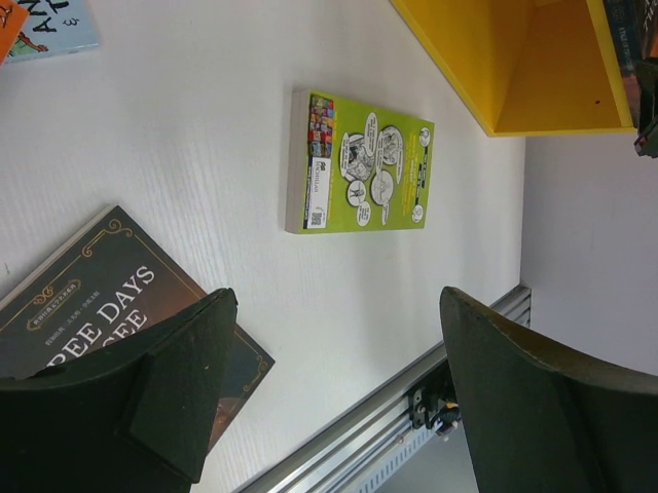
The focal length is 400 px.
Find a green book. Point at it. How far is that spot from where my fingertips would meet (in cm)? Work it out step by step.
Where the fingertips would meet: pixel (336, 298), depth: about 14.9 cm
Green book: pixel (360, 154), depth: about 40.9 cm
Ahead = object depth - fingertip depth = 40.9 - 14.9 = 26.0 cm
Right of the fingertips: about 2.5 cm
Down from the fingertips: about -11.3 cm
Total distance = sqrt(ahead^2 + right^2 + down^2) = sqrt(26.0^2 + 2.5^2 + (-11.3)^2) = 28.5 cm
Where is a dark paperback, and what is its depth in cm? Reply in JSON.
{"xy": [110, 282], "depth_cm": 27.9}
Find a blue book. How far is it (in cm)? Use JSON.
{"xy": [58, 28], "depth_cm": 23.4}
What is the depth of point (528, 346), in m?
0.088
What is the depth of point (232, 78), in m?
0.328
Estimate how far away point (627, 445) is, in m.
0.055
